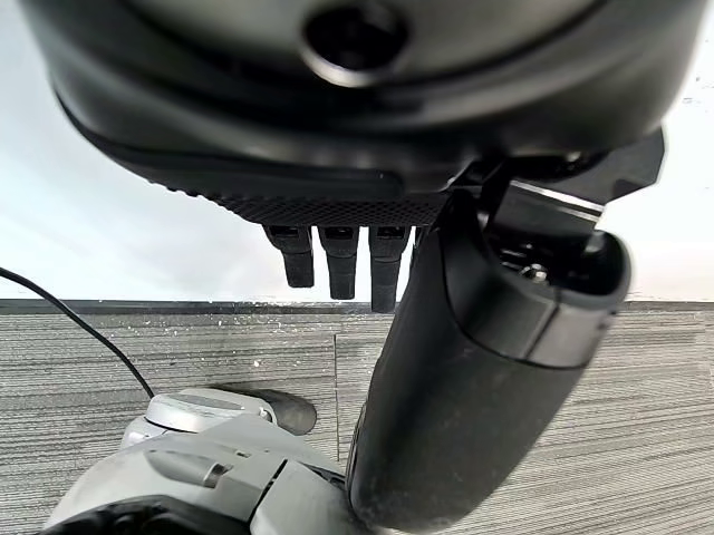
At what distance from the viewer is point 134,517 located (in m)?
0.090

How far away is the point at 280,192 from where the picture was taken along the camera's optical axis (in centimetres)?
6.3

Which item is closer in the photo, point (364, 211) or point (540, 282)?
point (540, 282)

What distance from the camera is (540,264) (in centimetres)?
6.2

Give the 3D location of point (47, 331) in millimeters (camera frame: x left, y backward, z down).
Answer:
(463, -476, 73)

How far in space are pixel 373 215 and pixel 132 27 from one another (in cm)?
5.5

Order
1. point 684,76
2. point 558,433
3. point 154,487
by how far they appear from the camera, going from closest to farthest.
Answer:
1. point 684,76
2. point 154,487
3. point 558,433

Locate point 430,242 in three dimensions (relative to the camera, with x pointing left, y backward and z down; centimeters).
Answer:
(-1.1, -6.4, -0.7)

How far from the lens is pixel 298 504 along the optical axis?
11.0 centimetres

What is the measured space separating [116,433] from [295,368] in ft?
0.851

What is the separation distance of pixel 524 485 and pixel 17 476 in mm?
763

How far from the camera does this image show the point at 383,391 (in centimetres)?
7.5

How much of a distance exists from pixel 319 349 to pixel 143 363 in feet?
0.837

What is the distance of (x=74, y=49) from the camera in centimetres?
4.2

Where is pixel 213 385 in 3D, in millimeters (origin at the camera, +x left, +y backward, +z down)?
(241, -512, 159)

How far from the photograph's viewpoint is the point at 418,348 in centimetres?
6.3

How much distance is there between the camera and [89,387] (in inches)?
18.87

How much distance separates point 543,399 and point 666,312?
2.737 ft

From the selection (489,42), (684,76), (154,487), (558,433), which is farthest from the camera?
(558,433)

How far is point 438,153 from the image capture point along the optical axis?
5.4 cm

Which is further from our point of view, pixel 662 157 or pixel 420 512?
pixel 420 512

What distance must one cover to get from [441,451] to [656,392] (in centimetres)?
82.0

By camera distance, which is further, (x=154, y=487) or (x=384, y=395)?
(x=154, y=487)
